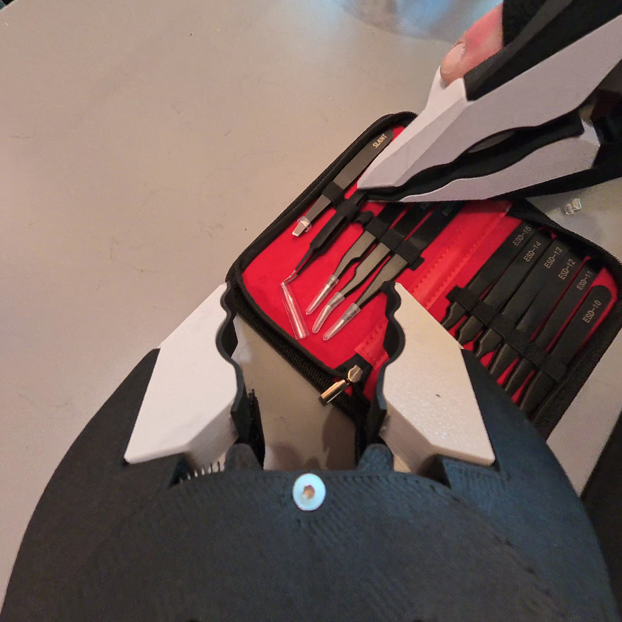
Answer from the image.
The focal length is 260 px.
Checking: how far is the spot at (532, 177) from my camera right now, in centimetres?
approximately 12.4 centimetres
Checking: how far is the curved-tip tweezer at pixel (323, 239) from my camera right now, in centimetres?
approximately 15.0 centimetres
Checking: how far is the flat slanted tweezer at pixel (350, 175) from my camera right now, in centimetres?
approximately 16.0 centimetres
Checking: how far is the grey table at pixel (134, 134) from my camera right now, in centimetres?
approximately 17.7 centimetres
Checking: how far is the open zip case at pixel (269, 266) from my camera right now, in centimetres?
approximately 15.2 centimetres
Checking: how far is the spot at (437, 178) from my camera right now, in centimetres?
approximately 13.7 centimetres
